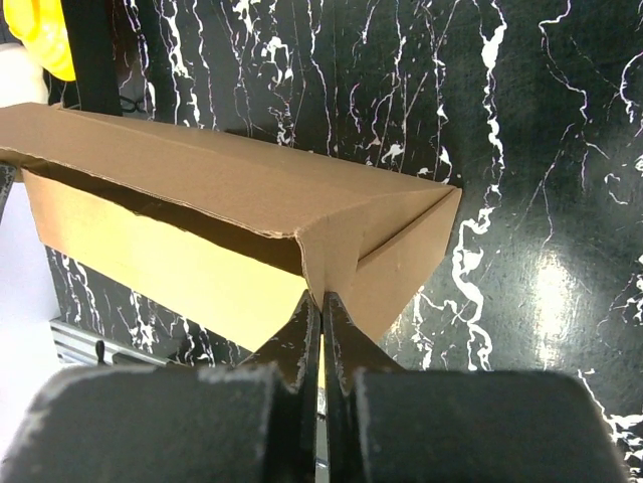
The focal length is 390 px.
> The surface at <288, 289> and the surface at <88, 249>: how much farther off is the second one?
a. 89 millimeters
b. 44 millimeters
a
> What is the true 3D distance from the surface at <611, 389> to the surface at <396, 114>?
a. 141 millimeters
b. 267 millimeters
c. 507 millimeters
b
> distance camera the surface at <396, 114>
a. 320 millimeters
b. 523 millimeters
a
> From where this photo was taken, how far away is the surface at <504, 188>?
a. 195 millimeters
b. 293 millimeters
b
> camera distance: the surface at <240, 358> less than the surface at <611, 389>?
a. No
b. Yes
a
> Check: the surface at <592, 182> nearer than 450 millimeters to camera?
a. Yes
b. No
a
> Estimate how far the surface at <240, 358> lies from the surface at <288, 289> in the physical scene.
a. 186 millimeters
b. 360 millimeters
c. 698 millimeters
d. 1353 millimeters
b
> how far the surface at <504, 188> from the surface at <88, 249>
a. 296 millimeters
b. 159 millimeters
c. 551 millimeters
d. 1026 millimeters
a
